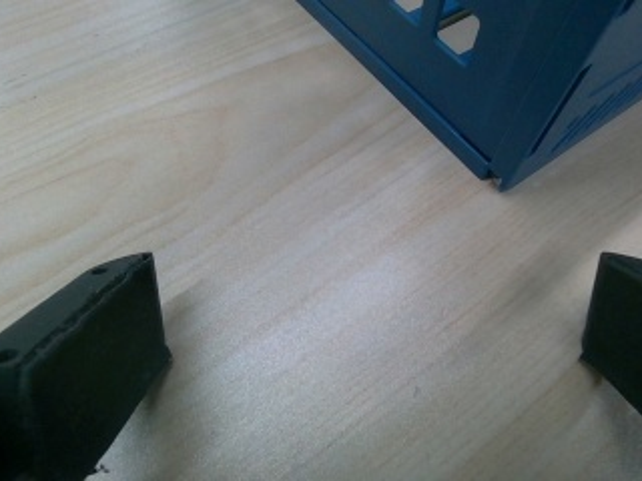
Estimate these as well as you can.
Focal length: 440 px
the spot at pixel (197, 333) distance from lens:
9.7 centimetres
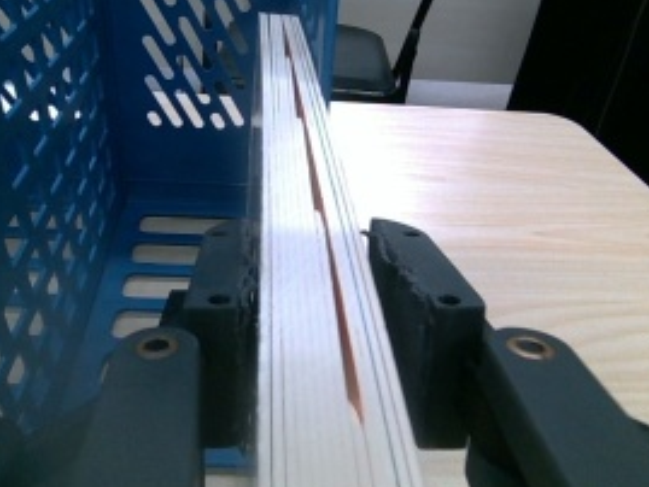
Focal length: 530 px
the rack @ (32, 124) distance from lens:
14.9 centimetres
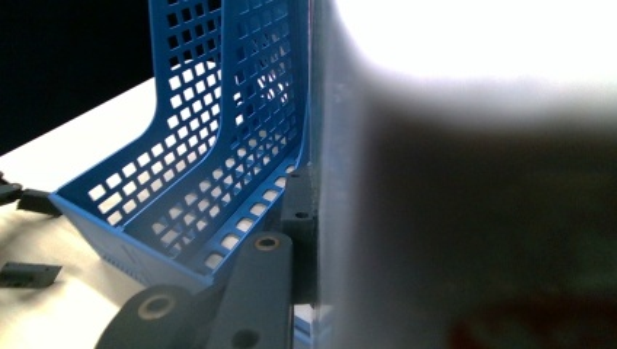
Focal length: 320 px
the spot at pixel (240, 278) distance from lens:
6.0 centimetres
